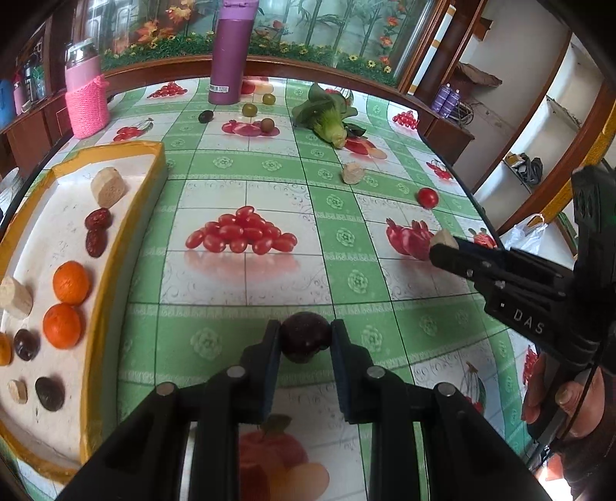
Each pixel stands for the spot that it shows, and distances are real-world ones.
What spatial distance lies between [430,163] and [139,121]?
0.566 metres

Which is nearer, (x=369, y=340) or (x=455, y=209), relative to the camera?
(x=369, y=340)

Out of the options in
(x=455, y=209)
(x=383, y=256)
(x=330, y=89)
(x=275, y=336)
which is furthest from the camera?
(x=330, y=89)

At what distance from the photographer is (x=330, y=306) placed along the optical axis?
185 mm

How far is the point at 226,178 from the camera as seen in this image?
0.233 m

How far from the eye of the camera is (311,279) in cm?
19.3

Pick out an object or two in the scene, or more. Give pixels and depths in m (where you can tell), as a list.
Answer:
- shallow yellow-rimmed tray [112,247]
- glossy tablecloth [246,278]: 0.179 m

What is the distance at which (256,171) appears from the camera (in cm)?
25.0

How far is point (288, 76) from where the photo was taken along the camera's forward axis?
867 millimetres

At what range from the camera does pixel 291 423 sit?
5.07 inches

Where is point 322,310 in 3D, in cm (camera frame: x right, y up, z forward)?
(1.4, -3.5, 18.1)

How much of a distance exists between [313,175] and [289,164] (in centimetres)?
3.4

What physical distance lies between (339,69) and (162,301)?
1.333 meters

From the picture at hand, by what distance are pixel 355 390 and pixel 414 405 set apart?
21 millimetres

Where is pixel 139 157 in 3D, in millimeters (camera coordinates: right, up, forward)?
(-172, 112, 184)

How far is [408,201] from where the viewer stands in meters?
0.300

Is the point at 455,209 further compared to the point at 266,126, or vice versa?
the point at 455,209

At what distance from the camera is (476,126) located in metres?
1.076
